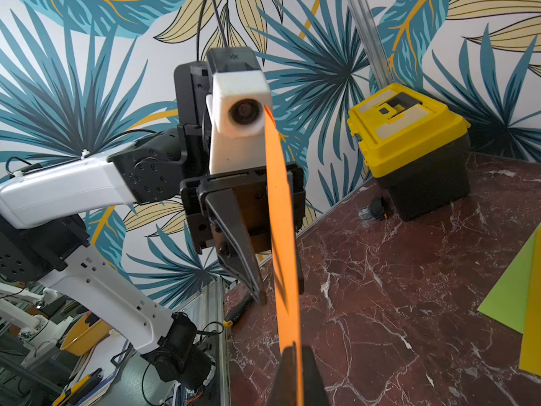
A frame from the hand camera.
How far from the tips of my gripper is the lime green document, in inches?
15.2 in
